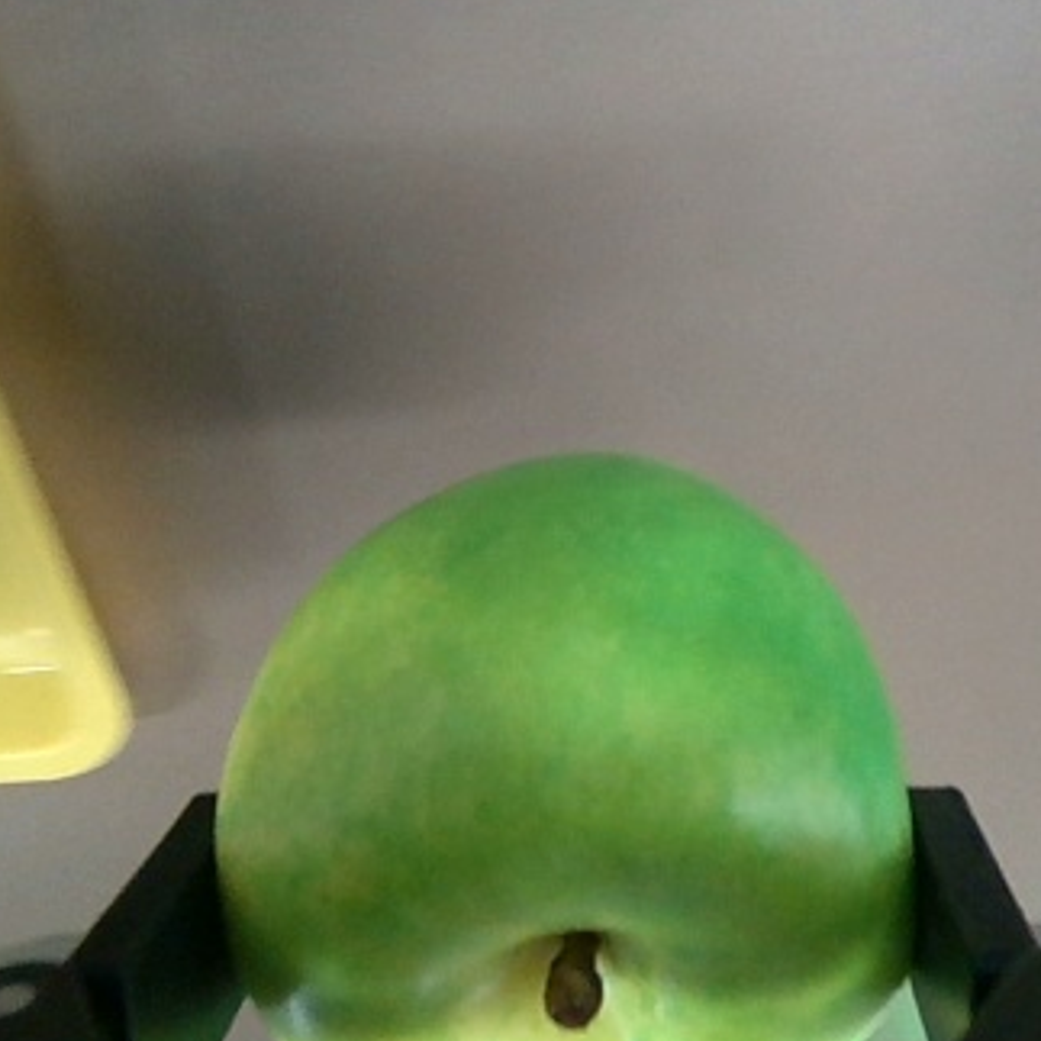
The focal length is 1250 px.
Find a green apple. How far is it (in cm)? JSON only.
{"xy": [565, 826], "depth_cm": 11.7}
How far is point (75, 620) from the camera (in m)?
0.375
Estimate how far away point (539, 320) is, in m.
0.358
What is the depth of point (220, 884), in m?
0.133
